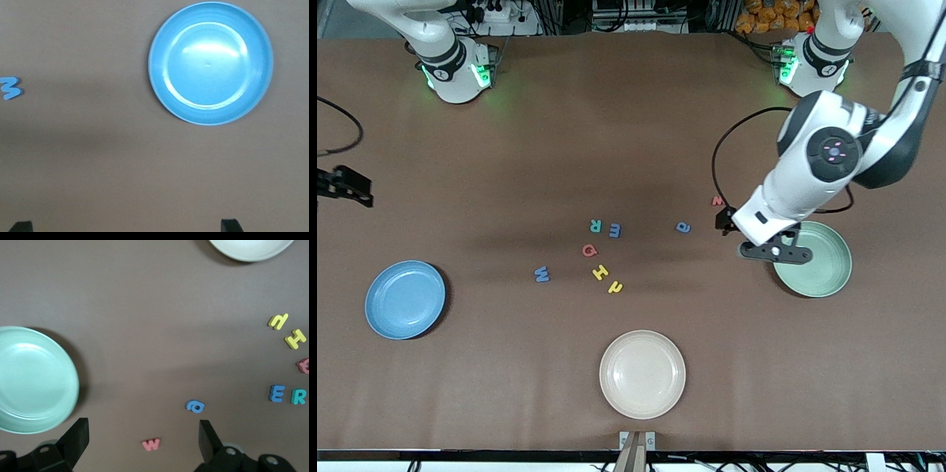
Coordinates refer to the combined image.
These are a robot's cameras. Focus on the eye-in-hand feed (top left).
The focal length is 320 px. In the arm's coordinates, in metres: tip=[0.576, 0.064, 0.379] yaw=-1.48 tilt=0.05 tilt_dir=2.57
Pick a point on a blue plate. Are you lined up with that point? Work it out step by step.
Blue plate: pixel (210, 63)
Where the gripper would land: (147, 107)
Gap right in the image ~ 0.107 m
Gap up in the image ~ 0.074 m
Image right, in the arm's axes = (cos(yaw), sin(yaw)) = (cos(-1.48), sin(-1.48)) = (0.091, -0.996)
Image up, in the arm's axes = (-sin(yaw), cos(yaw)) = (0.996, 0.091)
Move = gap right * image right + gap up * image up = 0.107 * (0.091, -0.996) + 0.074 * (0.996, 0.091) = (0.083, -0.100) m
New position = tip + move = (0.576, 0.064) + (0.083, -0.100) = (0.659, -0.036) m
Distance to move = sqrt(0.083**2 + (-0.100)**2) = 0.130 m
Lined up (within 0.02 m)? 0.130 >= 0.02, so no
